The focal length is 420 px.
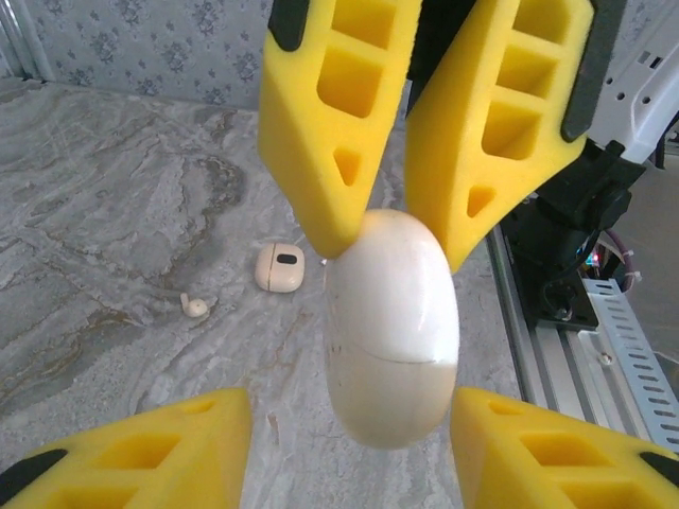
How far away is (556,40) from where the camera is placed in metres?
0.082

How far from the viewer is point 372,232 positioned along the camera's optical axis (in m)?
0.078

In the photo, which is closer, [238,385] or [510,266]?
[238,385]

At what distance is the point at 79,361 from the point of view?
323mm

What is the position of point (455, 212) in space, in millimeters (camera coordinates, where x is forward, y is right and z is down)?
(82, 23, -8)

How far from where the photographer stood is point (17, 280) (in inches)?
14.45

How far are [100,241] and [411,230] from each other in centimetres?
41.6

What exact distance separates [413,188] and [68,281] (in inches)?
14.97

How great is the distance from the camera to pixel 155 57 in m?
0.659

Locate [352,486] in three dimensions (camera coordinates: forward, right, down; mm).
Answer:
(283, 11, 158)

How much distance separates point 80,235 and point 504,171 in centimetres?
44.0

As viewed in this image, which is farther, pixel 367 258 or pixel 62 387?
pixel 62 387

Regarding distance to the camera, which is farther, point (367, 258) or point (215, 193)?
point (215, 193)

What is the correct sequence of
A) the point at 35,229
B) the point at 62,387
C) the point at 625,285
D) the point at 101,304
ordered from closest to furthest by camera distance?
the point at 62,387 → the point at 101,304 → the point at 35,229 → the point at 625,285

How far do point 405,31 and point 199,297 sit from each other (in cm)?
34.4

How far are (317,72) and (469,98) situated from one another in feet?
0.098

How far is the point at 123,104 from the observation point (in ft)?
1.955

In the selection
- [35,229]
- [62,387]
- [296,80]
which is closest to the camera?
[296,80]

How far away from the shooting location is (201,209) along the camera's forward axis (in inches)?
18.10

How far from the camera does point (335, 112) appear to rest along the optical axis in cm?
7.2

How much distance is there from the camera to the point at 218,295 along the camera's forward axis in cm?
38.2

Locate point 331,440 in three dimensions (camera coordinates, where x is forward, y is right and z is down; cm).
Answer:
(30.3, -0.4, 13.6)

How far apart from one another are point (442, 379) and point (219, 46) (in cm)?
69.0
